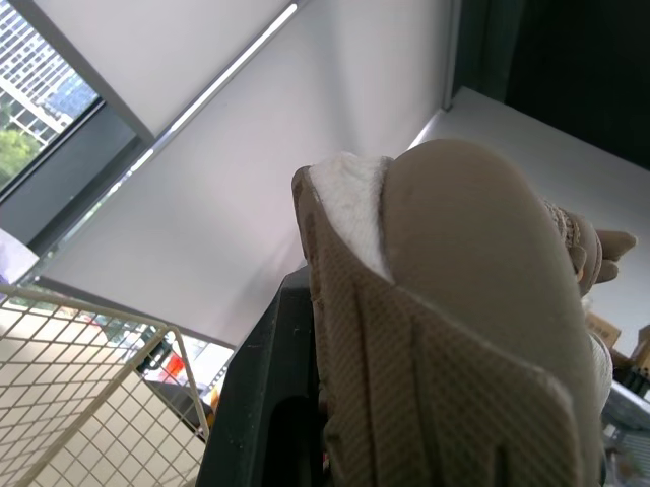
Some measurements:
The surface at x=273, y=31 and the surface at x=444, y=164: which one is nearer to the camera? surface at x=444, y=164
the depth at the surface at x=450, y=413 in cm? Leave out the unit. 5.0
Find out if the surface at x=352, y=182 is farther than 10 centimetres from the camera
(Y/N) N.
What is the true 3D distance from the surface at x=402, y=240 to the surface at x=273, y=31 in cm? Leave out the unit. 130.3
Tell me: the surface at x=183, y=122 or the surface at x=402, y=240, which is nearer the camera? surface at x=402, y=240
